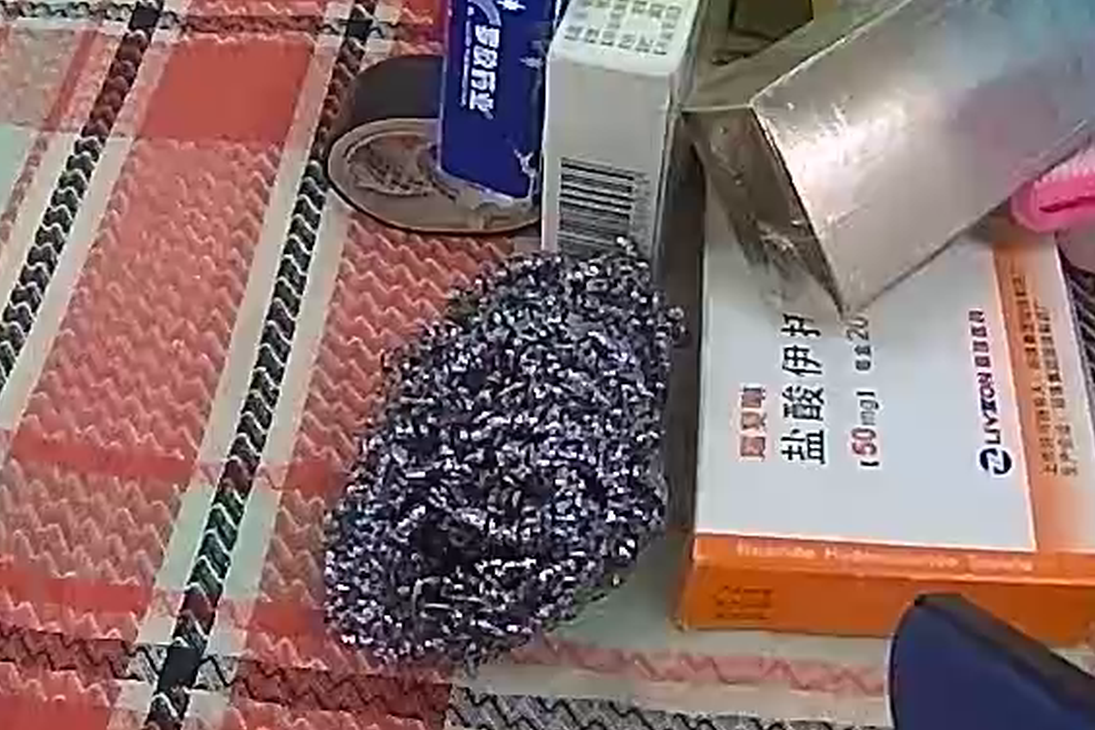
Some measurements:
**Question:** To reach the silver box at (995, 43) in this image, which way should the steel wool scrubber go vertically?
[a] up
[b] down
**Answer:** [a]

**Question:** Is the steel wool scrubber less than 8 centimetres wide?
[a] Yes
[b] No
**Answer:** [a]

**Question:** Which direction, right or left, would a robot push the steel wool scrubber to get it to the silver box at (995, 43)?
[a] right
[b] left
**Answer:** [a]

